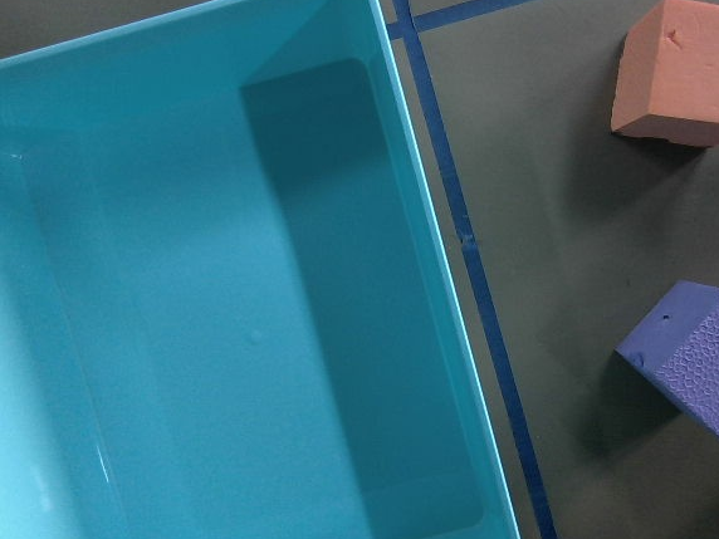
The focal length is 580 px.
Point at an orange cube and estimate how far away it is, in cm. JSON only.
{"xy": [697, 74], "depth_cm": 30.2}
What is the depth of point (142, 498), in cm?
36.9
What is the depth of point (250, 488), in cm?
36.9
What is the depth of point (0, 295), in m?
0.34
